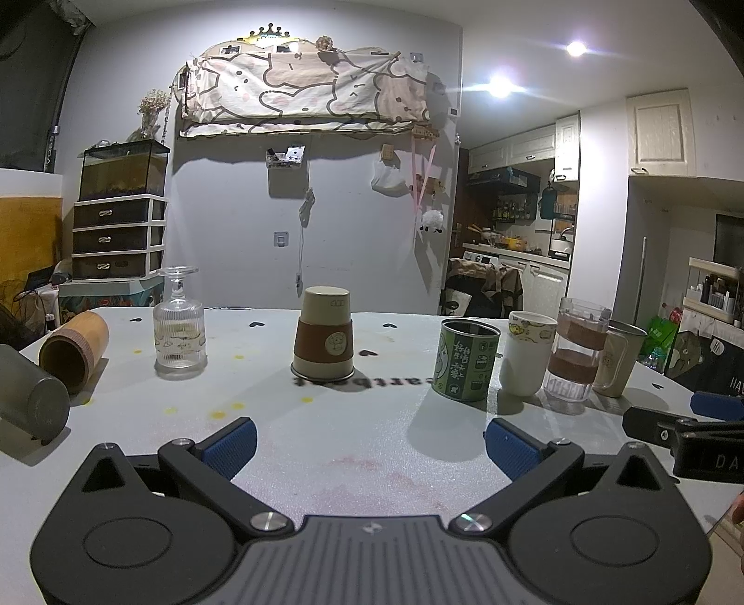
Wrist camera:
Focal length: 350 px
Which side of the brown sleeve located at column 323, row 333, right or left from the camera's view, can a gripper come in from sideways with no risk of bumping the bamboo cup located at column 74, row 352?

right

If you listed the objects in the order a Hebrew reader scans a line, which comes first, the bamboo cup located at column 74, row 352 or the brown sleeve located at column 323, row 333?

the brown sleeve

